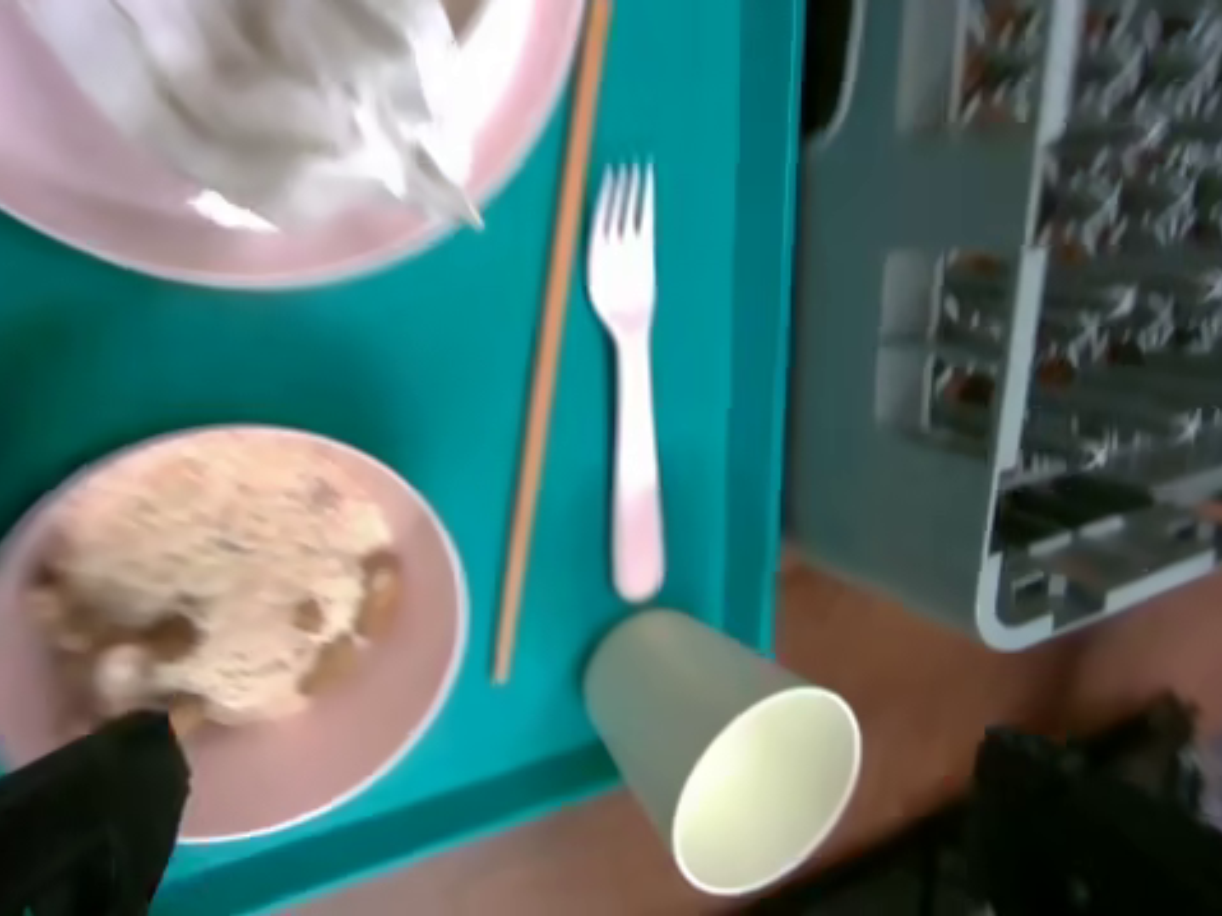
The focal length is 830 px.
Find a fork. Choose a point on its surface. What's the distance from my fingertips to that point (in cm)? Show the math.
Where the fingertips would meet: at (570, 755), depth ≈ 9.5 cm
Fork: at (623, 213), depth ≈ 27.3 cm
Ahead = object depth - fingertip depth = 27.3 - 9.5 = 17.8 cm
Right of the fingertips ≈ 1.6 cm
Down from the fingertips ≈ -11.6 cm
Total distance = √(ahead² + right² + down²) = √(17.8² + 1.6² + (-11.6)²) = 21.3 cm
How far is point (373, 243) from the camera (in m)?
0.23
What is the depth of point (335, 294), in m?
0.25
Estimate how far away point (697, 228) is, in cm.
29.3
